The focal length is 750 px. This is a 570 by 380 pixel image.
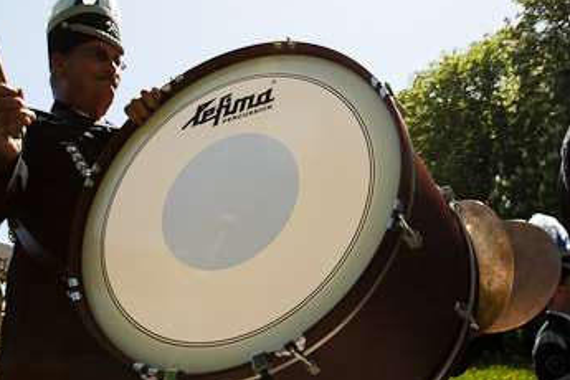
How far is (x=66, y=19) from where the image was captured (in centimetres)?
276

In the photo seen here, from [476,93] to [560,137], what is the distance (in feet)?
35.0

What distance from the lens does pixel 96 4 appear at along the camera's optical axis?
2.79 meters

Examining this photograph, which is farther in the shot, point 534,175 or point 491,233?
point 534,175

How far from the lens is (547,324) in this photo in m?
4.54

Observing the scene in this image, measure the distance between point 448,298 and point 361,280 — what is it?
345 millimetres

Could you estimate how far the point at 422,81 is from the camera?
28.8 m

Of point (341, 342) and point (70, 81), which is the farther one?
point (70, 81)

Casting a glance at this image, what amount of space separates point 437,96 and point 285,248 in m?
26.8

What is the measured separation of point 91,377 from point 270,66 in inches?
40.8

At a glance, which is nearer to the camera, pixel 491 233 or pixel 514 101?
pixel 491 233

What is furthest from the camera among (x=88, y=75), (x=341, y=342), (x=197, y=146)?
(x=88, y=75)

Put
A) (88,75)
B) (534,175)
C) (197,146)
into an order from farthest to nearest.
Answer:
(534,175) → (88,75) → (197,146)

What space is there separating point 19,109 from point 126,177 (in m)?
0.38

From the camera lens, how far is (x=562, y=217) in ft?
7.92

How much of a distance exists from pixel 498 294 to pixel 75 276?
3.91 feet

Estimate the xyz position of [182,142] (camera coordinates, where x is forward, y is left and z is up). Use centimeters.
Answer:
(224, 31, 14)

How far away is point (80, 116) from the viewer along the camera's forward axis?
2708 millimetres

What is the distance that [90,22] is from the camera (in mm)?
2764

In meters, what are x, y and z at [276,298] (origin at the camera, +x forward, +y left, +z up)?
(1.86, 0.02, -0.26)

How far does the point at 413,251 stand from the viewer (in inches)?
73.9

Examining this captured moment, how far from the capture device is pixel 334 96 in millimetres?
2066

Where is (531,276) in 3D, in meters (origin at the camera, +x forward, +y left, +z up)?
(2.69, -0.84, -0.29)
